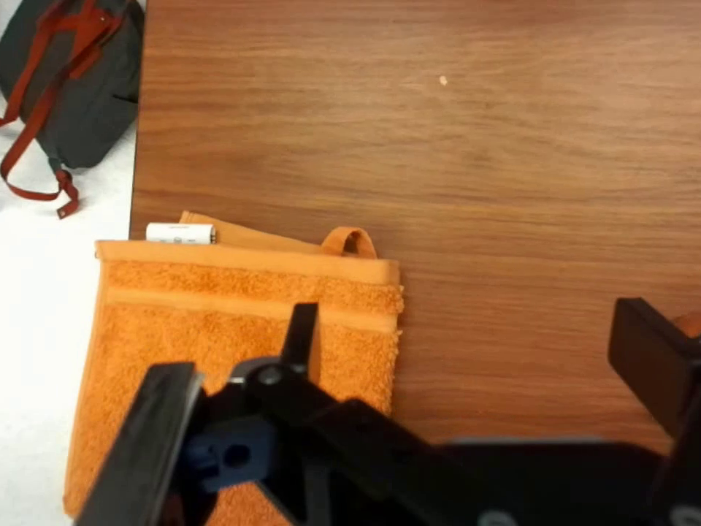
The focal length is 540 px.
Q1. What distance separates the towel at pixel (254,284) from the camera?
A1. Looks like 0.294 meters.

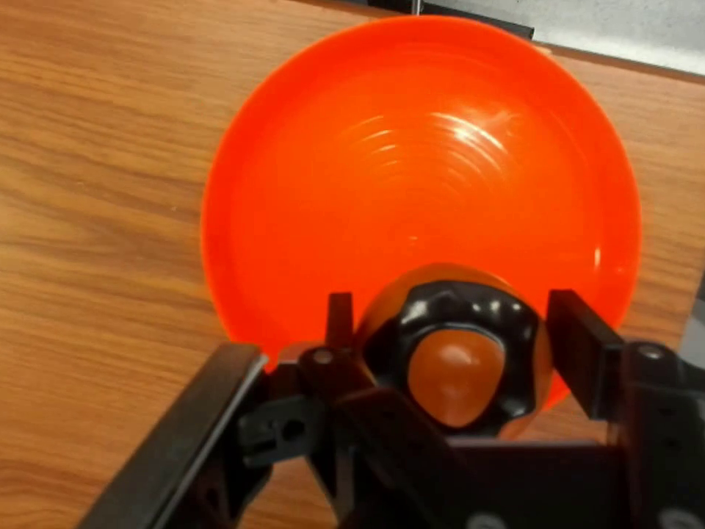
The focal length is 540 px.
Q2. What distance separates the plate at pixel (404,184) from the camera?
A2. Looks like 0.245 meters.

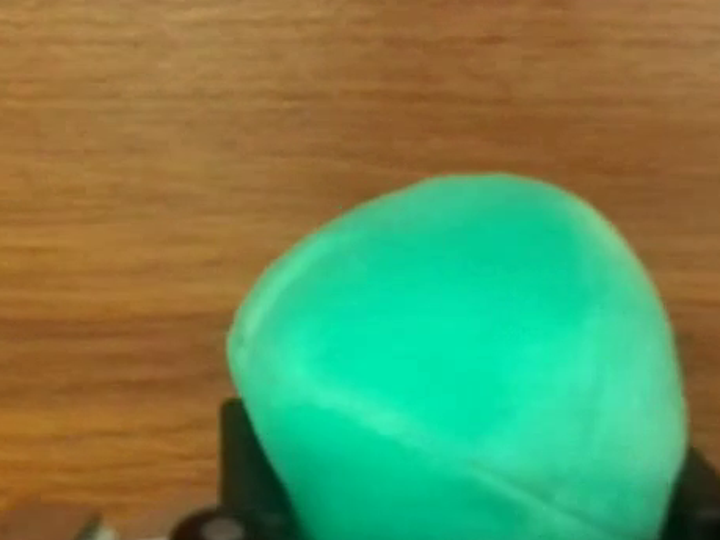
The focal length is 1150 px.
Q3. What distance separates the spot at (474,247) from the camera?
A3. Looks like 0.148 meters.

